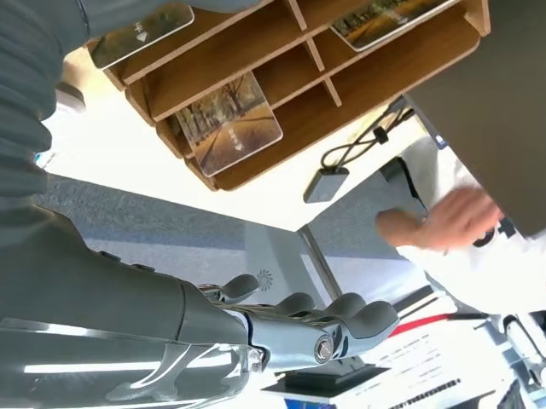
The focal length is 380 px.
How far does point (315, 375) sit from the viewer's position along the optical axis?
138.4cm

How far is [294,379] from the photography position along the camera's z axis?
1.397 meters

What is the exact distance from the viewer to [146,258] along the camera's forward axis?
221.7 centimetres

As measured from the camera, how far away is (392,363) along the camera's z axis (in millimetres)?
8092
